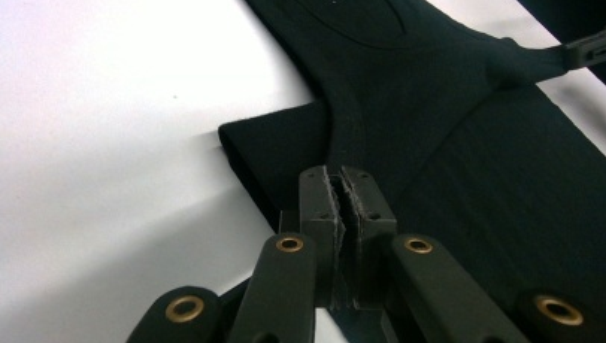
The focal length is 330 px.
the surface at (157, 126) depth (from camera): 14.1 centimeters
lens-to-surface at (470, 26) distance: 37.0 centimeters
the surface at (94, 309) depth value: 10.1 centimeters
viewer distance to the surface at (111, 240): 11.2 centimeters
